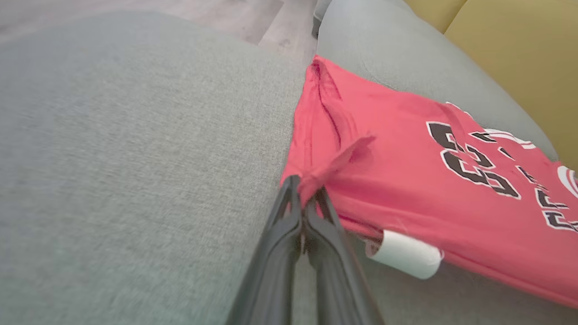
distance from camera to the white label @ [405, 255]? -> about 11.2 centimetres
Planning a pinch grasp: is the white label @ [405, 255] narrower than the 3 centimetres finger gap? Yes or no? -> yes
